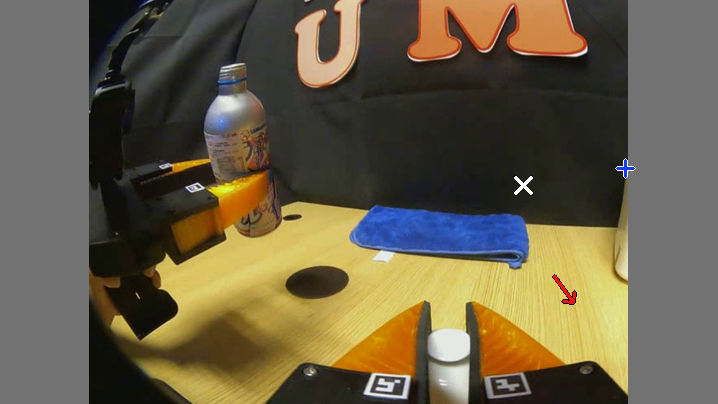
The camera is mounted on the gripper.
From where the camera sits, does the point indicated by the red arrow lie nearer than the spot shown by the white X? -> Yes.
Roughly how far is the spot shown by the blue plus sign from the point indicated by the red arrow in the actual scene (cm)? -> 32.3 centimetres.
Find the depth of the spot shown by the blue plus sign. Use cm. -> 27.8 centimetres.
